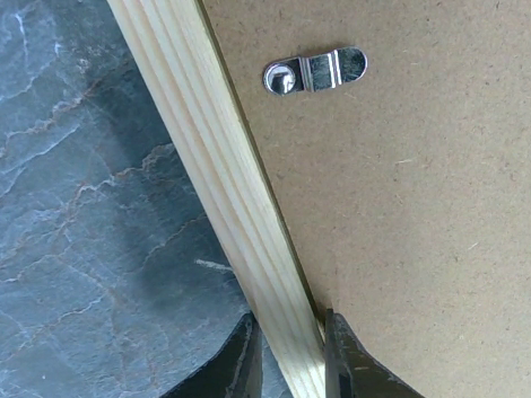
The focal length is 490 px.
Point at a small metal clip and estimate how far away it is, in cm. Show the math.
Position in the image: (319, 72)
Edges: (263, 82), (366, 62)
Size in the image = √((366 − 263)² + (82 − 62)²) = 105 px
Actual size ≈ 2.6 cm
Depth = focal length × actual size ÷ size in the image = 490 × 2.6 ÷ 105 = 12.1 cm
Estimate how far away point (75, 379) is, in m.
0.156
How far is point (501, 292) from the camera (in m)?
0.169
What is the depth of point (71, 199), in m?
0.126
